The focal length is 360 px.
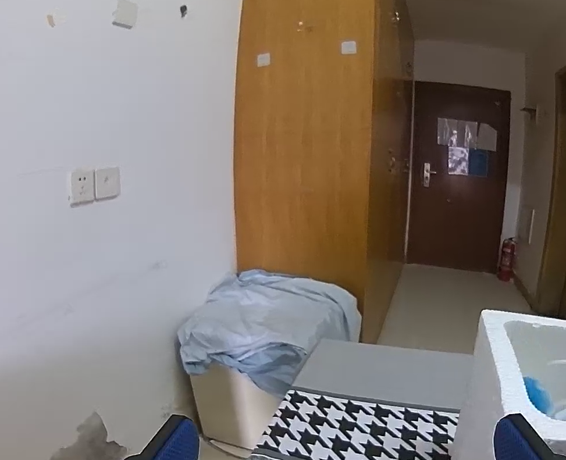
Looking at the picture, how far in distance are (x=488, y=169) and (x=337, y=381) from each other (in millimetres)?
3631

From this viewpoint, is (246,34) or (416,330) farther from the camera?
(416,330)

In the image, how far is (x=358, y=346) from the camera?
54.2 cm

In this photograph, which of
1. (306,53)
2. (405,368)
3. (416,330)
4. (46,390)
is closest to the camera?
(405,368)

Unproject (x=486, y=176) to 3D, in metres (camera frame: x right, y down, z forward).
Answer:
(2.077, -0.661, 3.327)

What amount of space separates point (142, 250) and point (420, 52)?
3626mm

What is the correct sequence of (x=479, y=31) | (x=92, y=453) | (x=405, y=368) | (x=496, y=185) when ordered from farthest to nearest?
(x=496, y=185)
(x=479, y=31)
(x=92, y=453)
(x=405, y=368)

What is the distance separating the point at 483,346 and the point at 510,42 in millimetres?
3919

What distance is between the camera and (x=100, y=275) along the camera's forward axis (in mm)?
921

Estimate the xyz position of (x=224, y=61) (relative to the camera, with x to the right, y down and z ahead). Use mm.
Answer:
(-268, -725, 1403)

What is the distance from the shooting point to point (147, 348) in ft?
3.55

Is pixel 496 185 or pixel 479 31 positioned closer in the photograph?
pixel 479 31

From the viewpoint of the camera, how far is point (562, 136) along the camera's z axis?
206.5cm

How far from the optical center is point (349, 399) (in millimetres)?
405

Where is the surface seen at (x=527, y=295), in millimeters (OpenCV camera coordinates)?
(2130, 482, 2572)

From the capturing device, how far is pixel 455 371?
0.45 metres

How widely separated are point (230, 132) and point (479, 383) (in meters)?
1.46

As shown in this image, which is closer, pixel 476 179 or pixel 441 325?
pixel 441 325

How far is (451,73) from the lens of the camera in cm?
331.8

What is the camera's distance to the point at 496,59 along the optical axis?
3090mm

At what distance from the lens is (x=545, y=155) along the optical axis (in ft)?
7.96

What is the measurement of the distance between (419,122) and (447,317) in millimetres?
2179

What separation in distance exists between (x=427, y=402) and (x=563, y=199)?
104.06 inches
